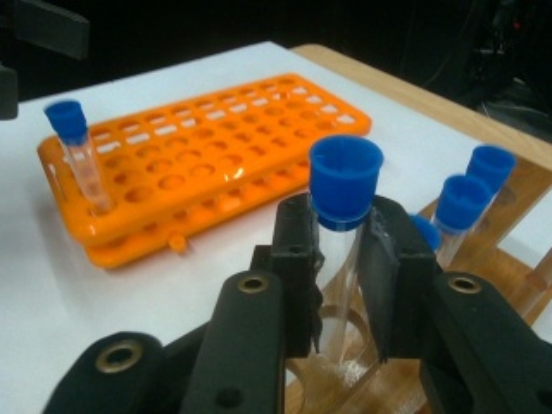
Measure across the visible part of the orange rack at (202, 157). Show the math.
Actual size ~ 23.7 cm
Edges: (59, 209), (370, 124)
Size in the image = sqrt((370 - 59)**2 + (209 - 124)**2) = 322 px
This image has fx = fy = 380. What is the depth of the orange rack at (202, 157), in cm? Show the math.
Distance from the camera = focal length * actual size / size in the image = 380 * 23.7 / 322 = 28.0 cm
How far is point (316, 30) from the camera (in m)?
1.562
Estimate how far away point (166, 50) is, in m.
1.127
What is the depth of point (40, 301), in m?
0.235
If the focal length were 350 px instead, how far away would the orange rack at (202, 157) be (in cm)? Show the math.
Distance from the camera = focal length * actual size / size in the image = 350 * 23.7 / 322 = 25.8 cm
